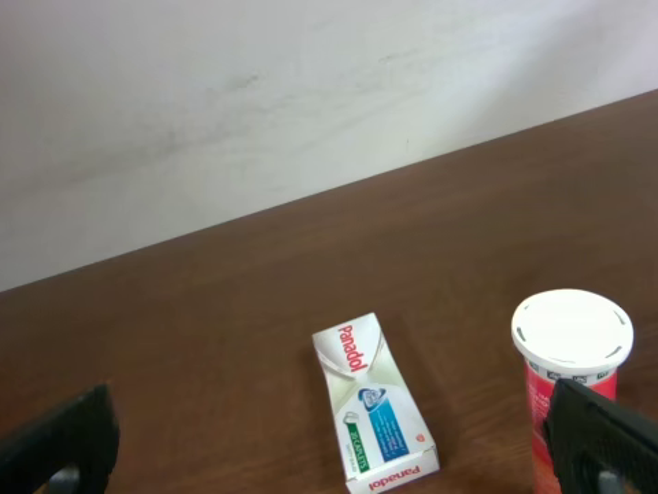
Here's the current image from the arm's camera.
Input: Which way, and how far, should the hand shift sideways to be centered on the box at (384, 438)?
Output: 2.7 centimetres right.
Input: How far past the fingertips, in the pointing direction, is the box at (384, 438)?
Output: 10.5 centimetres.
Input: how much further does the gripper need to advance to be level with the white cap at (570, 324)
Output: 4.7 centimetres.
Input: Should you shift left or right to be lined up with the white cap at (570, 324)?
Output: Right.
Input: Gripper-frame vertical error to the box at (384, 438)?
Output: 13.2 centimetres down.
